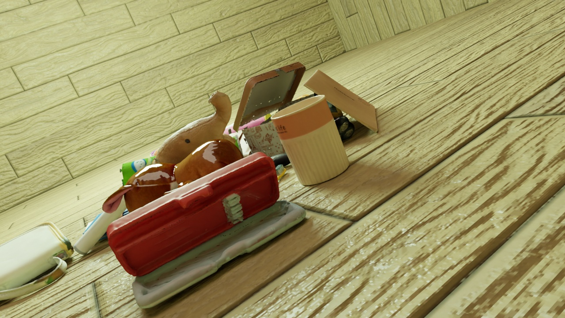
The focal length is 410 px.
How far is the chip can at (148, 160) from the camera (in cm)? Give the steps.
Opposite edges: (121, 173), (238, 136)
True size across the line of sight ≈ 24.4 cm
Size in the image = √((238 − 121)² + (173 − 136)²) = 123 px
Depth = focal length × true size ÷ size in the image = 410 × 24.4 ÷ 123 = 81.3 cm
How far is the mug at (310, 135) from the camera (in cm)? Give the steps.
Opposite edges: (296, 102), (327, 180)
True size across the line of sight ≈ 12.2 cm
Size in the image = √((327 − 296)² + (180 − 102)²) = 84 px
Depth = focal length × true size ÷ size in the image = 410 × 12.2 ÷ 84 = 59.5 cm
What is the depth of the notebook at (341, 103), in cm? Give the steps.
Opposite edges: (307, 81), (378, 127)
True size across the line of sight ≈ 16.1 cm
Size in the image = √((378 − 307)² + (127 − 81)²) = 85 px
Depth = focal length × true size ÷ size in the image = 410 × 16.1 ÷ 85 = 77.7 cm
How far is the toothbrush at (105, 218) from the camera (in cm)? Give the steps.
Opposite edges: (142, 159), (84, 254)
True size across the line of sight ≈ 19.5 cm
Size in the image = √((142 − 84)² + (254 − 159)²) = 111 px
Depth = focal length × true size ÷ size in the image = 410 × 19.5 ÷ 111 = 72.0 cm
